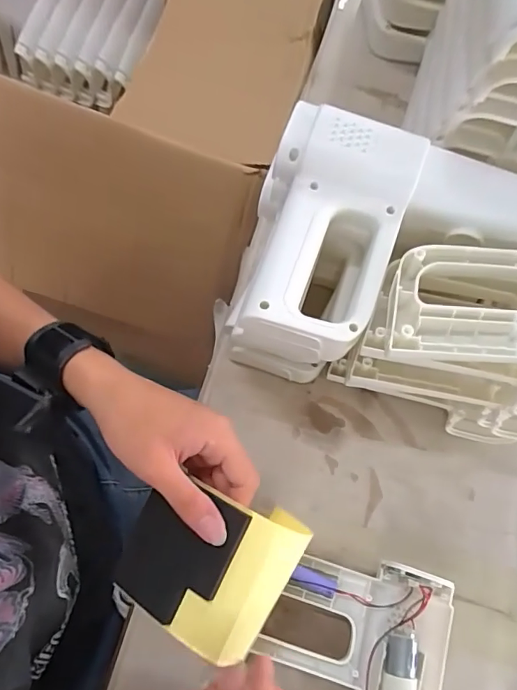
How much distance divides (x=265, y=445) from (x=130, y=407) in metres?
0.154

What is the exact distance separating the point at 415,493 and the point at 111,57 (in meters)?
0.805

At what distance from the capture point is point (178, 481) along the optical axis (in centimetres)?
29.2

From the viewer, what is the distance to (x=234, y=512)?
0.298 m

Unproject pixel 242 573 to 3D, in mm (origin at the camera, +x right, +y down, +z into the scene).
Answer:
(-11, 152, 288)

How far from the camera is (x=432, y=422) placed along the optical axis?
0.435m

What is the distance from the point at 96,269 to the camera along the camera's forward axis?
622mm

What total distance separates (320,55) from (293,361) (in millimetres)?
408

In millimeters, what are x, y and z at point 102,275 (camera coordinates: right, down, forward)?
(-190, -74, 623)

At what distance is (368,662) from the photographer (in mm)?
337

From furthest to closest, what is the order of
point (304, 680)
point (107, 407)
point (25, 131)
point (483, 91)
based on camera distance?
point (25, 131) → point (483, 91) → point (304, 680) → point (107, 407)

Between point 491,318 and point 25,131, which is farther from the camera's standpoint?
point 25,131

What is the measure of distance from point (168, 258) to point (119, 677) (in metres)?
0.453

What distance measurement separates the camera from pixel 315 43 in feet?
2.164

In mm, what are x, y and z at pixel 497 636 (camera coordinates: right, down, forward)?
(210, 256, 361)

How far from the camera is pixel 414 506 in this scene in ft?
1.338

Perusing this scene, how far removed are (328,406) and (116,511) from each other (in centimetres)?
27.7

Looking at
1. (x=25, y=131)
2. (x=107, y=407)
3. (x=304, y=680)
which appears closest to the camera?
(x=107, y=407)

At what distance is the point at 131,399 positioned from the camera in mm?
313

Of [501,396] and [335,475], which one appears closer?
[501,396]

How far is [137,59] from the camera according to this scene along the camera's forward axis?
2.775ft

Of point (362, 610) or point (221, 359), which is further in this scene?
point (221, 359)

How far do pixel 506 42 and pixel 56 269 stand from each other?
50.0cm
